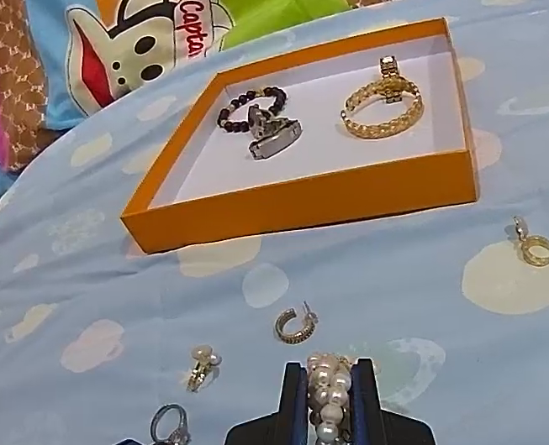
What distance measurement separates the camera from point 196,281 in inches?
11.45

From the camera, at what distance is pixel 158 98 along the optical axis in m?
0.544

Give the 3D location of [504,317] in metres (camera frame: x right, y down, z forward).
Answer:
(0.094, 0.039, 0.196)

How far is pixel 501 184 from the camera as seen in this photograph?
0.839 feet

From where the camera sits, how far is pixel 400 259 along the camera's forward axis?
0.243m

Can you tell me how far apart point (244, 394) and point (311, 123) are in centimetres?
22.9

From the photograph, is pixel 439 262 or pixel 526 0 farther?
pixel 526 0

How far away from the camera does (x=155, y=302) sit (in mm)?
292

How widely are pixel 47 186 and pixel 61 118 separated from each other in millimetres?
170

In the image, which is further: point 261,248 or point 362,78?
point 362,78

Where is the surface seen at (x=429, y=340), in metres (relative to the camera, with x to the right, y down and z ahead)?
(0.063, 0.048, 0.204)

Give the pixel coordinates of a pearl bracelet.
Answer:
(329, 402)

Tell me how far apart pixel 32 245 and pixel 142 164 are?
0.120m

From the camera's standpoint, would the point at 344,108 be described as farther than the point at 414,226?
Yes

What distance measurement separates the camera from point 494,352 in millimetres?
186

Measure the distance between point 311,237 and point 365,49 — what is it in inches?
8.45

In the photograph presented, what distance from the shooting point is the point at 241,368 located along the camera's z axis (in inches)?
9.12

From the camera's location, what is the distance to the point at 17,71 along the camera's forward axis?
0.657m
